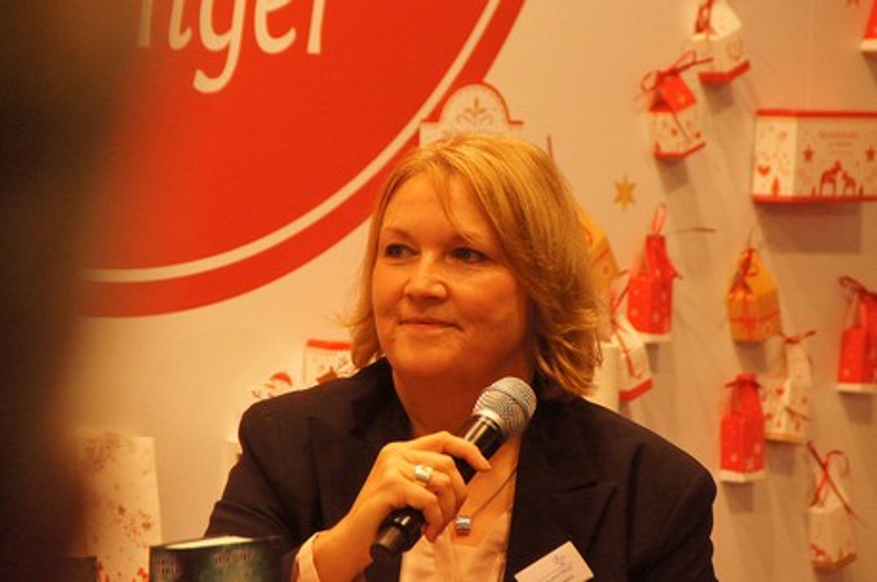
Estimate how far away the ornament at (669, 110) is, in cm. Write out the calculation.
Endpoints: (686, 49), (687, 156)
Physical size: about 11.5 cm
Size in the image = sqrt((687 - 686)^2 + (156 - 49)^2) = 107 px
Focal length: about 7270 px
Distance from the camera = focal length * physical size / size in the image = 7270 * 11.5 / 107 = 781.4 cm
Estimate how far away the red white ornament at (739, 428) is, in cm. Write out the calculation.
Endpoints: (742, 373), (742, 483)
Physical size: about 12.1 cm
Size in the image = 483 - 373 = 110 px
Distance from the camera = focal length * physical size / size in the image = 7270 * 12.1 / 110 = 799.7 cm
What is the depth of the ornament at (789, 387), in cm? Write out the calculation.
Endpoints: (793, 335), (784, 443)
Physical size: about 11.9 cm
Size in the image = sqrt((793 - 784)^2 + (443 - 335)^2) = 108 px
Distance from the camera = focal length * physical size / size in the image = 7270 * 11.9 / 108 = 801.0 cm
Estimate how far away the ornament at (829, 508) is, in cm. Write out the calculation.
Endpoints: (813, 443), (821, 572)
Physical size: about 14.4 cm
Size in the image = sqrt((821 - 813)^2 + (572 - 443)^2) = 129 px
Distance from the camera = focal length * physical size / size in the image = 7270 * 14.4 / 129 = 811.5 cm
